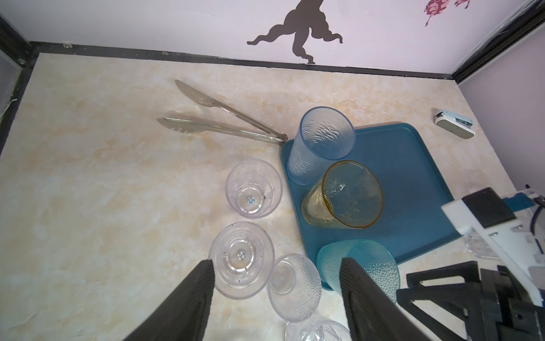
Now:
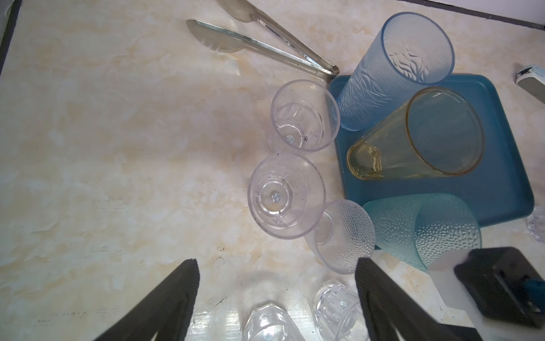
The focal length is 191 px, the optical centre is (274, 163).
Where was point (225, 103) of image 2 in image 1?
[193, 176]
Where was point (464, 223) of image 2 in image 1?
[387, 260]
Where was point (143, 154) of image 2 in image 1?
[120, 233]
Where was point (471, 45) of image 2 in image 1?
[395, 99]
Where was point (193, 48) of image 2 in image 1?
[165, 134]
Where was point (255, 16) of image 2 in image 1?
[216, 104]
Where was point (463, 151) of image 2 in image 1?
[370, 206]
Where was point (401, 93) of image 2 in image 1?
[322, 164]
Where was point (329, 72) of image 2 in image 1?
[280, 140]
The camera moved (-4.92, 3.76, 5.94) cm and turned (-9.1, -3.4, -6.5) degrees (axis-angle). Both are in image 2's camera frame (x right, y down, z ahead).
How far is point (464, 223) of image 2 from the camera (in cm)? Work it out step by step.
In image 1: (387, 260)
Lens distortion: small, but non-square pixels can throw off triangulation
Depth by eye ~ 19.5 cm
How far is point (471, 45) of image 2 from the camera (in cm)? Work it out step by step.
In image 1: (395, 99)
Lens distortion: small, but non-square pixels can throw off triangulation
Depth by eye ~ 42.7 cm
